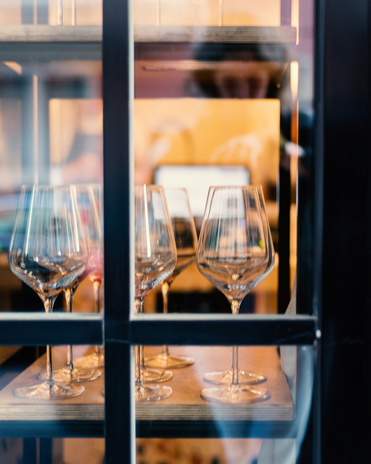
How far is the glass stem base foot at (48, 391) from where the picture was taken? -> 78.5 cm
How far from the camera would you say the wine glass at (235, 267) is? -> 79.2 cm
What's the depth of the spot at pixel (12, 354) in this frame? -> 86.4 cm
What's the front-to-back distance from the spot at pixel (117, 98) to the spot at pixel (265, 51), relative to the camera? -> 15.5 cm
